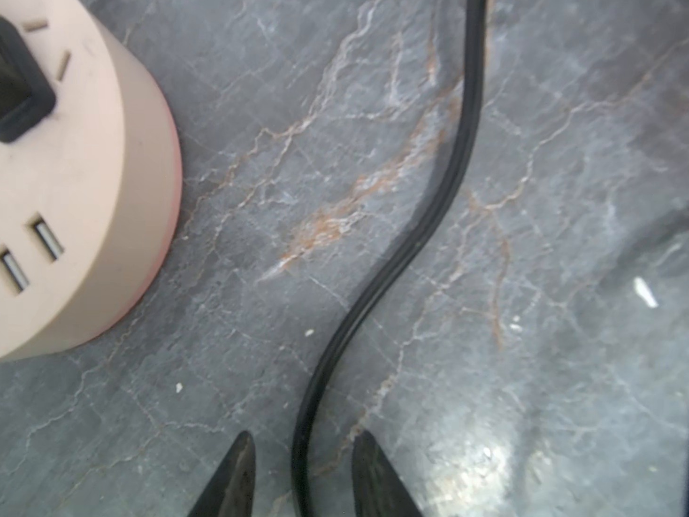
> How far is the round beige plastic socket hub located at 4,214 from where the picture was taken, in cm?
Roughly 7.1 centimeters
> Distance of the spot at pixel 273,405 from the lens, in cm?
Roughly 9.8 centimeters
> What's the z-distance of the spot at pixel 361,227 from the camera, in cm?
Roughly 10.2 centimeters
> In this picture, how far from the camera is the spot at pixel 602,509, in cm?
Roughly 9.9 centimeters
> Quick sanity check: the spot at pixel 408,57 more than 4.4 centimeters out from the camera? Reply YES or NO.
YES
